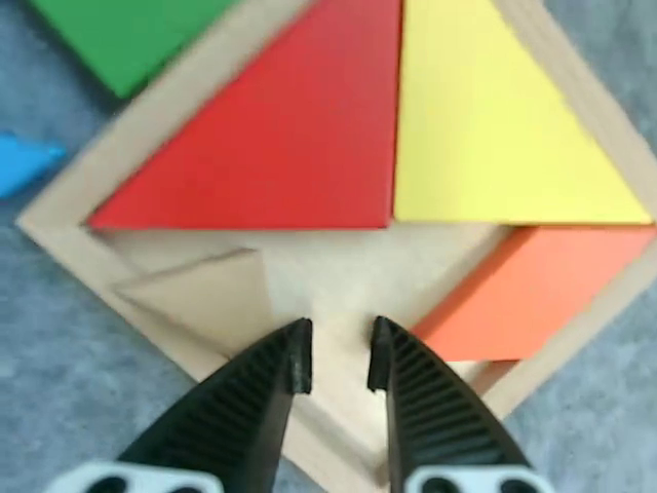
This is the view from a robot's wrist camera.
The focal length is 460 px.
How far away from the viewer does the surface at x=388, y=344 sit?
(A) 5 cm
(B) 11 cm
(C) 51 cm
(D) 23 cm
B
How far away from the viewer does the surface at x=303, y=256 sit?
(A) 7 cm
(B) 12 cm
B
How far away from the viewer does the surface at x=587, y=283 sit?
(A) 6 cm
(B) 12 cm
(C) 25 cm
B
